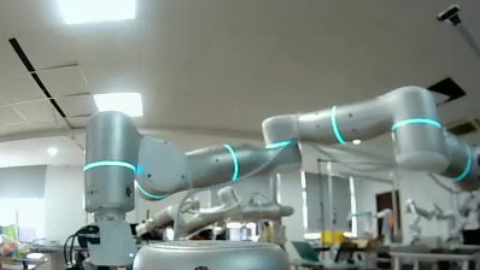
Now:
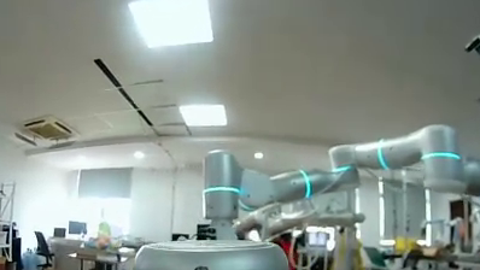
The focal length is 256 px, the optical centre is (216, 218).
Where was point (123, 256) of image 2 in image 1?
[31, 263]
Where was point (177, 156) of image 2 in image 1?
hidden
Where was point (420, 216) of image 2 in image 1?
[346, 209]
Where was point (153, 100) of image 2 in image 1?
[67, 87]
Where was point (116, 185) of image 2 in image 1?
[30, 184]
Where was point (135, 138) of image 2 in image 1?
[49, 131]
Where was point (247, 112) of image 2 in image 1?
[166, 102]
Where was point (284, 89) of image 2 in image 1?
[206, 77]
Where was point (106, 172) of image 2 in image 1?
[21, 171]
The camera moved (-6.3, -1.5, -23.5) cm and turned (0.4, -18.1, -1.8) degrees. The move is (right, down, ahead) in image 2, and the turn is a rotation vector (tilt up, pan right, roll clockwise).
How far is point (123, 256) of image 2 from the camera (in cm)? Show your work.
Match in image 1: (31, 263)
Lens distortion: too large to triangulate
Estimated depth: about 232.3 cm
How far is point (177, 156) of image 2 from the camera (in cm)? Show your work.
Match in image 1: hidden, so can't triangulate
Estimated depth: about 479.6 cm
